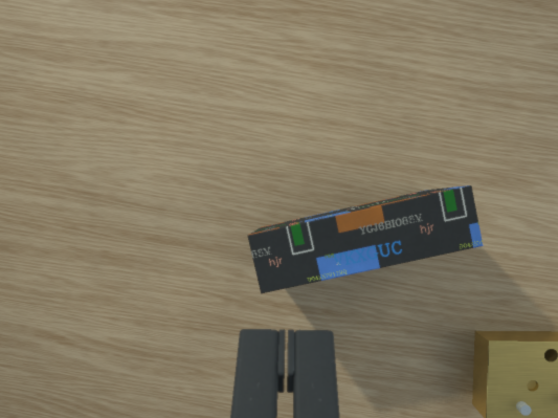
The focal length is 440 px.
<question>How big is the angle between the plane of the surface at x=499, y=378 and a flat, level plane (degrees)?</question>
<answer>0 deg</answer>
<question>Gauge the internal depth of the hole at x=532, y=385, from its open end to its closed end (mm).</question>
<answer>4 millimetres</answer>
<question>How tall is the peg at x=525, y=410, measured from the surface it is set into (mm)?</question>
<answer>9 millimetres</answer>
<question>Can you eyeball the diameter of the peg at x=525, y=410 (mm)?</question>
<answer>10 millimetres</answer>
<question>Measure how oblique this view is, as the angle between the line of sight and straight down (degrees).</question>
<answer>3 deg</answer>
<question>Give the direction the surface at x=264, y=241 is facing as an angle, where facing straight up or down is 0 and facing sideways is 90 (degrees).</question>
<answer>0 deg</answer>
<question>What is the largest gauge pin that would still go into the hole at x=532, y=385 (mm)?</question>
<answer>11 millimetres</answer>
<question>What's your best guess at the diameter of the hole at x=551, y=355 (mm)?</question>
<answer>13 millimetres</answer>
